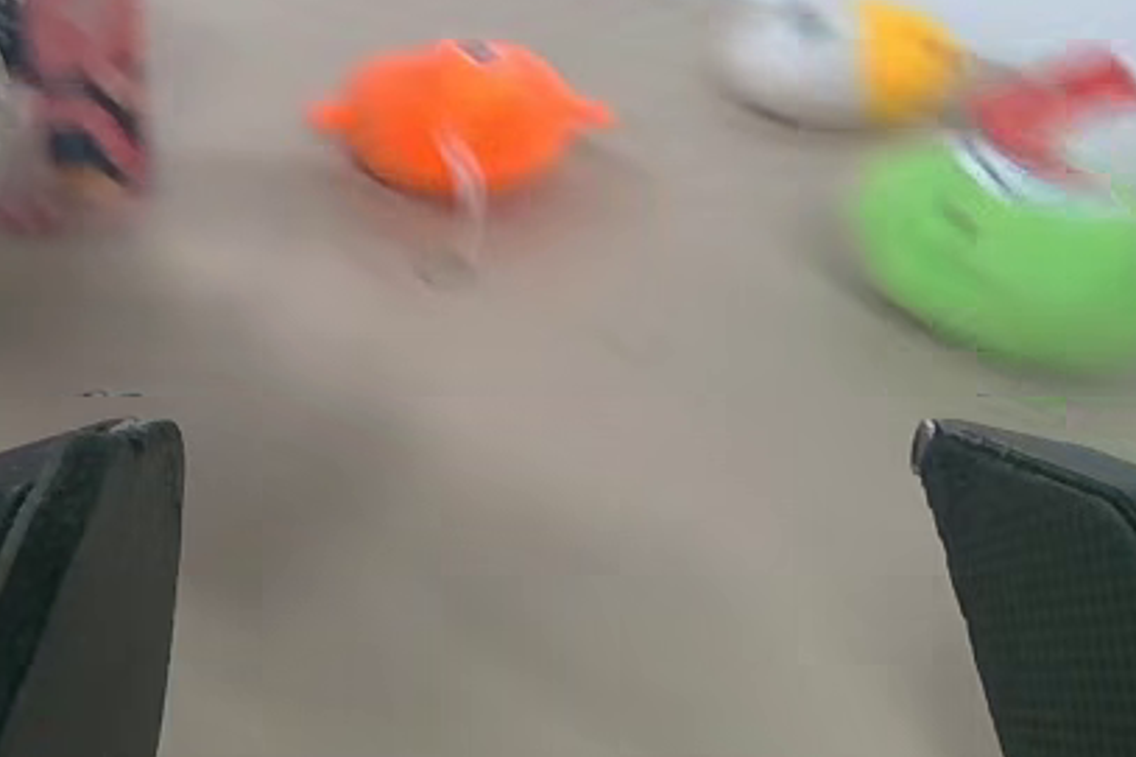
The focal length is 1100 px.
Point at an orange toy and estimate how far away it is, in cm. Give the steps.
Pixel: (450, 107)
Endpoints: (314, 118), (609, 118)
Span in pixels = 609 - 314 = 295 px
Actual span ~ 11.3 cm
Distance from the camera = focal length * actual span / span in pixels = 1100 * 11.3 / 295 = 42.1 cm
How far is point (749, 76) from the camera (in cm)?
49.5
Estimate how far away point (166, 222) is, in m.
0.379
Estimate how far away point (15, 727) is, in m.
0.059
